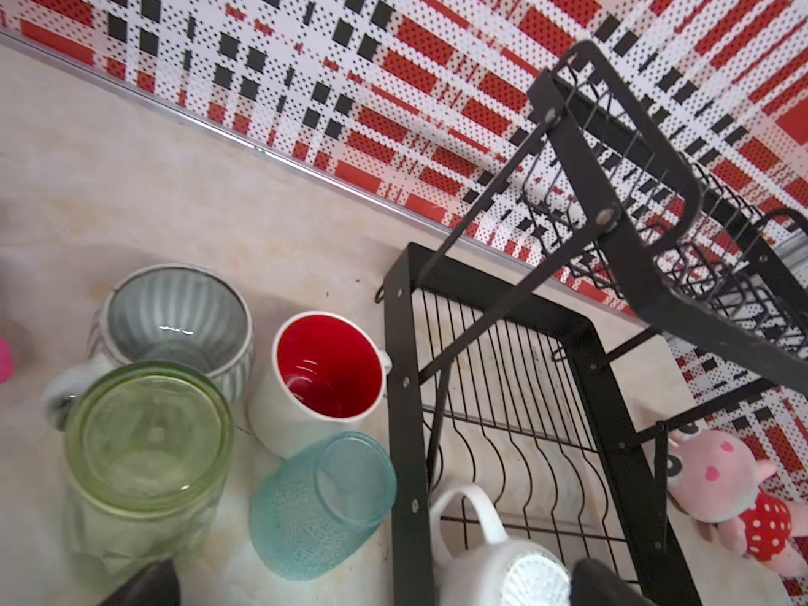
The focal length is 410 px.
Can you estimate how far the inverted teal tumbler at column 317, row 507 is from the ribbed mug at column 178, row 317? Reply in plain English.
Close to 6.4 inches.

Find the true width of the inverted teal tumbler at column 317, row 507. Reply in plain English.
2.5 inches

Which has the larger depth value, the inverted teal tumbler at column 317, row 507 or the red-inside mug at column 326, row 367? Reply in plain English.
The red-inside mug, by depth.

